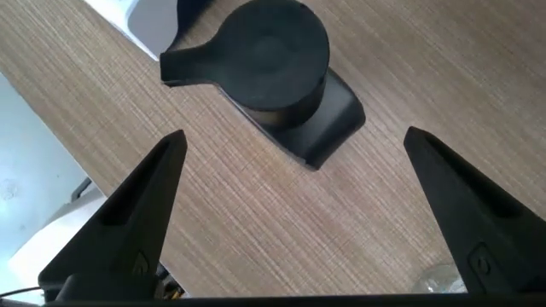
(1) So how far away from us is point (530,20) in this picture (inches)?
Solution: ~7.4 inches
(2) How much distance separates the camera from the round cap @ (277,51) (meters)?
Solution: ~0.070 meters
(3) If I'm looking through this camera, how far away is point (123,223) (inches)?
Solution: ~3.1 inches
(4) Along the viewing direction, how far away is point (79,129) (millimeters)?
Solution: ~225 millimeters
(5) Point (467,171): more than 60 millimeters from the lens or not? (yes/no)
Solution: Yes
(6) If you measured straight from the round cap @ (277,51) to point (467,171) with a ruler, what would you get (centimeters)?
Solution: ~7.2 centimeters
